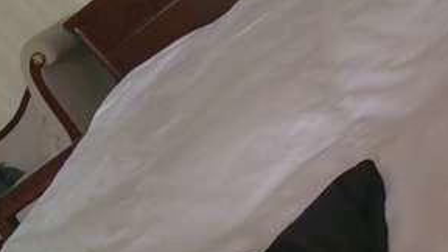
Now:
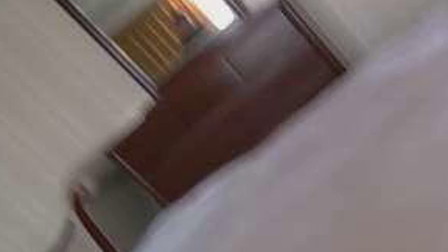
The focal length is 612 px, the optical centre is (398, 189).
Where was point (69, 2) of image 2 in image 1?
out of view
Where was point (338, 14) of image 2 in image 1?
out of view
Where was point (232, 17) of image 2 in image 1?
out of view
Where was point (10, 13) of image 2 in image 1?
out of view
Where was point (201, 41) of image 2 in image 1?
out of view
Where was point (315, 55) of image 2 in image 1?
out of view
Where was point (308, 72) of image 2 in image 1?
out of view
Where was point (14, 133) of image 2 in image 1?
out of view
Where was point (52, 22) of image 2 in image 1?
out of view
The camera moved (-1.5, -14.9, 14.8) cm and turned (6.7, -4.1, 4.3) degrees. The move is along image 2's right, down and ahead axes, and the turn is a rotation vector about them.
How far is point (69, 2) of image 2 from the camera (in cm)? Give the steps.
Match in image 1: out of view, so can't triangulate
Depth by eye: about 304.0 cm
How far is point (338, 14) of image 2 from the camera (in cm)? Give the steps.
Match in image 1: out of view, so can't triangulate
Depth by eye: about 324.1 cm
